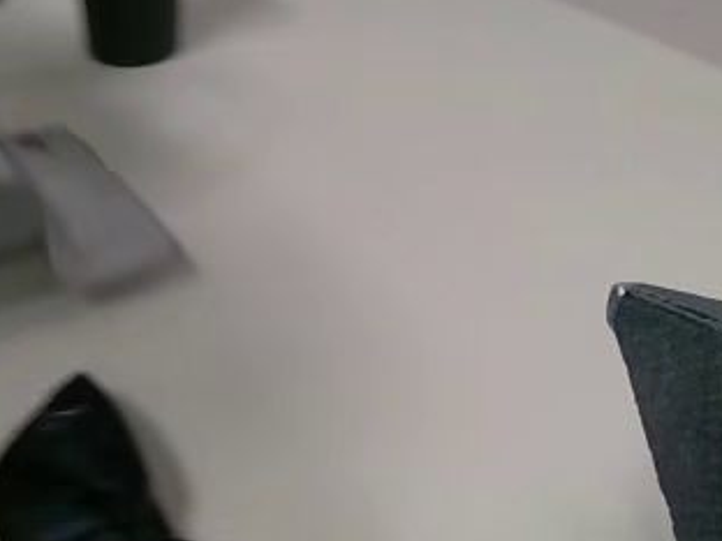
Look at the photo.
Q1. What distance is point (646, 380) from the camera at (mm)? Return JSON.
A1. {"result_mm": 100}

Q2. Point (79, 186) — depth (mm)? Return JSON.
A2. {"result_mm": 372}

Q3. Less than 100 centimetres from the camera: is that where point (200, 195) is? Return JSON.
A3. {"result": true}

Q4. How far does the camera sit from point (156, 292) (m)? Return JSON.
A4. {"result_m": 0.36}

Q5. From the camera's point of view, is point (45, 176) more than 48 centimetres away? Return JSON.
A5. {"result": false}

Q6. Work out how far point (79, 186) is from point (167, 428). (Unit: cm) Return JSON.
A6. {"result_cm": 12}

